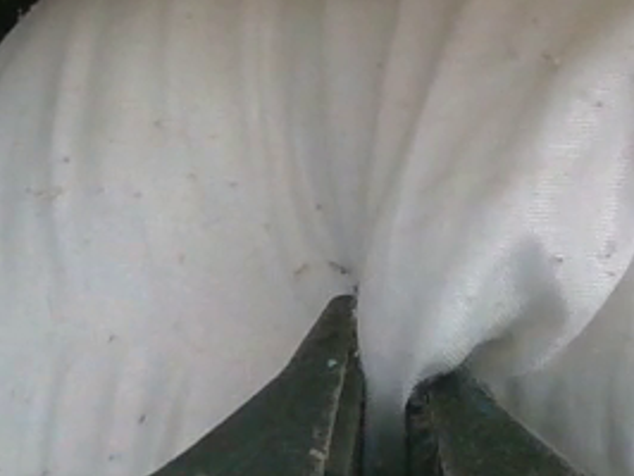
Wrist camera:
Of the two, the spot at pixel (611, 403) and the spot at pixel (411, 20), which one is farther back?
(1) the spot at pixel (611, 403)
(2) the spot at pixel (411, 20)
(2)

At what distance from the camera does the spot at pixel (434, 213) appear?
(1) 11.6cm
(2) 5.5cm
(1)

The spot at pixel (518, 15) is it farther from camera than the spot at pixel (330, 20)?
(1) No
(2) Yes
(1)

What's the distance from my viewpoint to the spot at pixel (289, 60)?
(1) 32.8cm
(2) 15.2cm
(2)

Is the spot at pixel (322, 320) less than 20cm from the camera?
(1) Yes
(2) No
(1)

